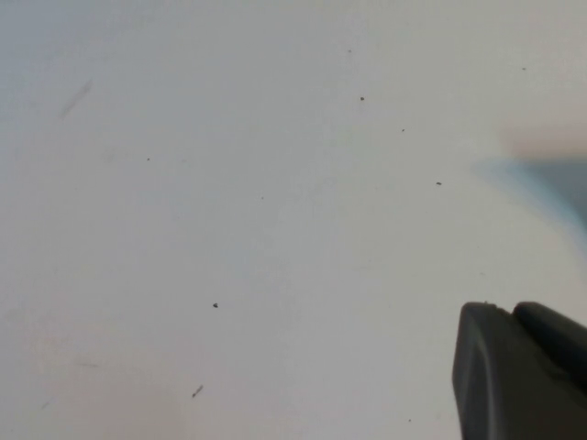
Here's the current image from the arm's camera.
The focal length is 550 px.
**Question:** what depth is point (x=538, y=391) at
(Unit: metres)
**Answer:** The depth is 0.074 m.

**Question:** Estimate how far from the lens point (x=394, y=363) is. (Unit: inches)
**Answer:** Its depth is about 9.4 in.

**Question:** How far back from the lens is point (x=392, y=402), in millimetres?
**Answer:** It's about 228 mm away.

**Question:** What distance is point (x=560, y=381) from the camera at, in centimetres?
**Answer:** It's 7.8 cm away.

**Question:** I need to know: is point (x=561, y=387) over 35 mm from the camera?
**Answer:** yes

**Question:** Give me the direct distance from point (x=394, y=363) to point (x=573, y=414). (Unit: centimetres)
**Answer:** That's roughly 17.7 cm.

